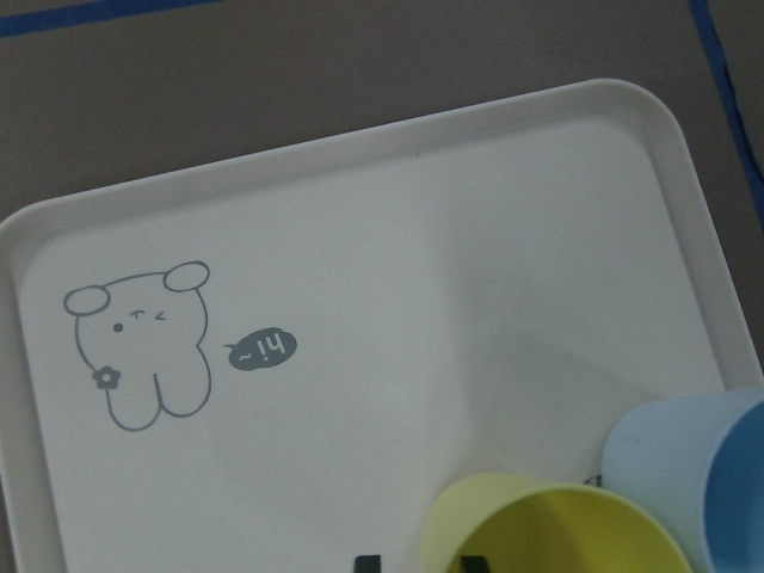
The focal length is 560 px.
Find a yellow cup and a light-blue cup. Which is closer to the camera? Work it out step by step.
Yellow cup: pixel (529, 524), depth ≈ 22.7 cm
Light-blue cup: pixel (683, 456), depth ≈ 18.0 cm
Compare the depths: 18.0 < 22.7
Closer to the camera: light-blue cup
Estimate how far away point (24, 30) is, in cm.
24.8
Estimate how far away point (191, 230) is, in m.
0.240
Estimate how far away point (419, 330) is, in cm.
24.2
